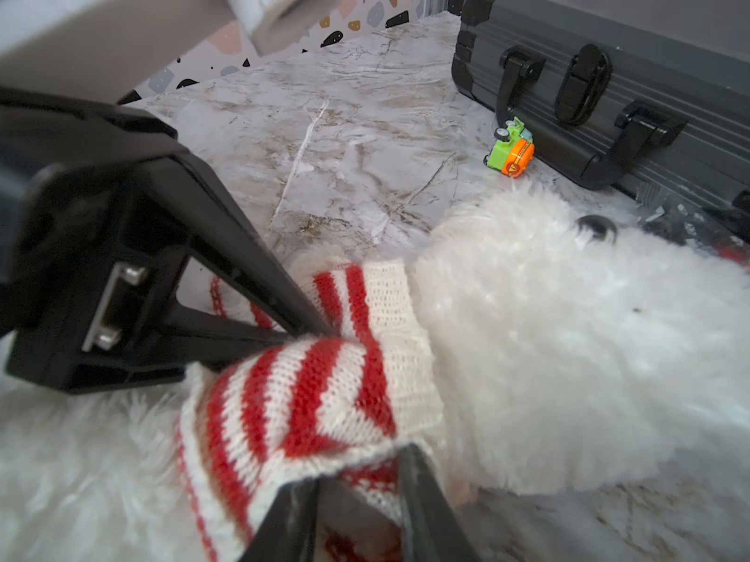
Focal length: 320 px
Input: Sharing only one half of the picture, right or left, which half would mostly show the fluffy teddy bear @ (586, 354)?
Output: right
Input: Answer false or true: in the wrist camera view, the gripper is to the left of the fluffy teddy bear @ (586, 354).
Output: true
